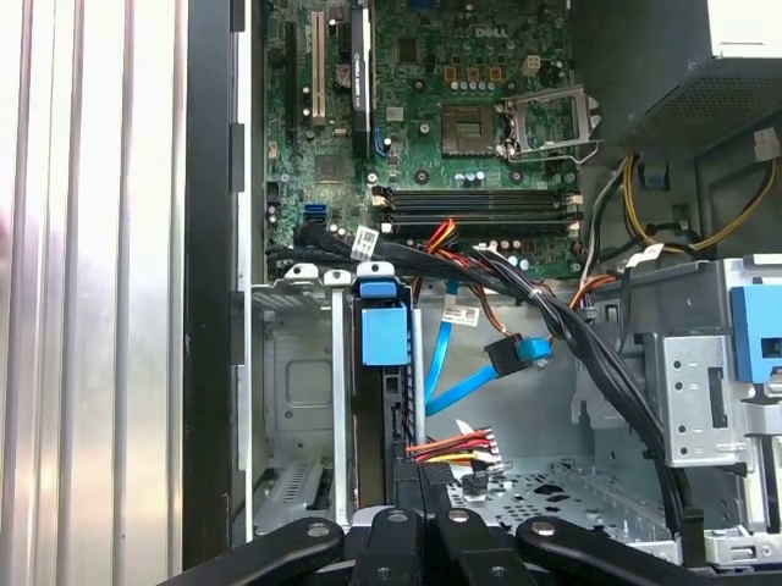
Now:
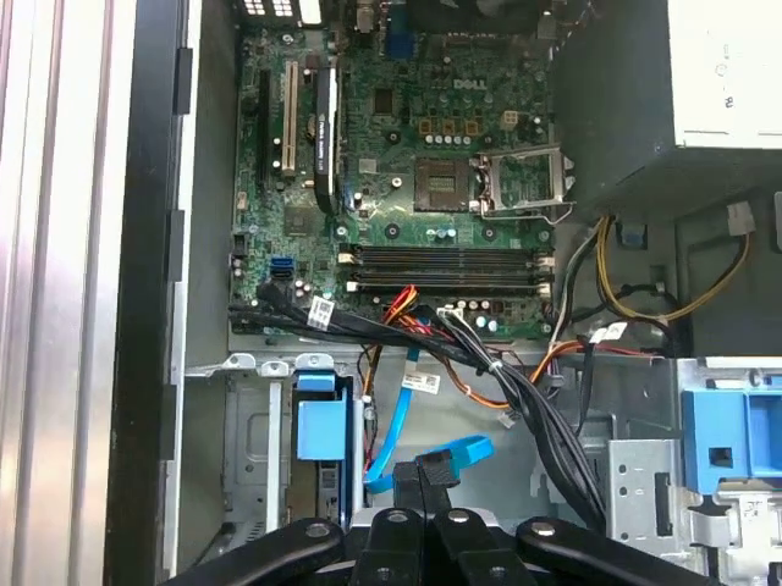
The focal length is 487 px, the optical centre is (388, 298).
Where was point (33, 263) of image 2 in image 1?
[65, 220]
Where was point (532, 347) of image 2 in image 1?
[561, 287]
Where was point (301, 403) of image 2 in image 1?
[364, 311]
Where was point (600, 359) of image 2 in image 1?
[639, 279]
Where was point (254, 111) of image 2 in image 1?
[281, 63]
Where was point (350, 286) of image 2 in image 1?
[385, 227]
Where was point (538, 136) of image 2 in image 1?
[560, 80]
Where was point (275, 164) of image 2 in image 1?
[305, 113]
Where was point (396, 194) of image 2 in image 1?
[424, 141]
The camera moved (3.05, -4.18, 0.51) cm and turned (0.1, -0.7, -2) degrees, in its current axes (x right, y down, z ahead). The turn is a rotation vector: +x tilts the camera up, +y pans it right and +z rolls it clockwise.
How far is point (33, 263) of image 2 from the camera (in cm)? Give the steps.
In image 1: (65, 220)
Lens distortion: small
Corrected for the turn = (65, 220) rotated by (-0.1, 0.7, 2) degrees = (76, 210)
Disparity in y = 210 - 263 = -53 px
Pixels from centre = 210 - 298 = -88 px
Depth = (focal length * move down - pixels from centre * move ahead) / disparity = (487 * (-4.18) - (-88) * 0.51) / (-53) = (-2035.66 - (-44.88)) / (-53) = -1990.78 / (-53) = 37.6 cm
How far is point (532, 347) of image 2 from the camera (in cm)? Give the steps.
In image 1: (561, 287)
Lens distortion: small
Corrected for the turn = (561, 287) rotated by (-0.1, 0.7, 2) degrees = (568, 294)
Disparity in y = 294 - 347 = -53 px
Pixels from centre = 294 - 298 = -4 px
Depth = (focal length * move down - pixels from centre * move ahead) / disparity = (487 * (-4.18) - (-4) * 0.51) / (-53) = (-2035.66 - (-2.04)) / (-53) = -2033.62 / (-53) = 38.4 cm
